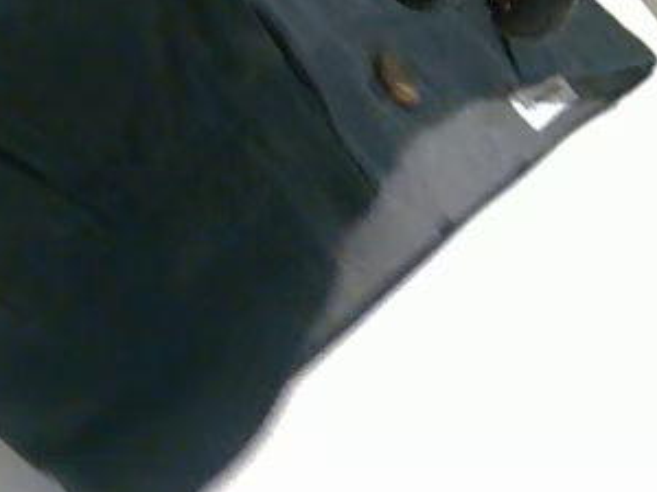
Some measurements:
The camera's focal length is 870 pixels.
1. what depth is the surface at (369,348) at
I'd say 21.0cm.
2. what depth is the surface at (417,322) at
I'd say 23.0cm.
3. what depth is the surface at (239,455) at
I'd say 16.7cm.
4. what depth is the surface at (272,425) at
I'd say 17.6cm.
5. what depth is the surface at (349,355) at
I'd say 20.4cm.
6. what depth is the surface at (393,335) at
I'd say 22.0cm.
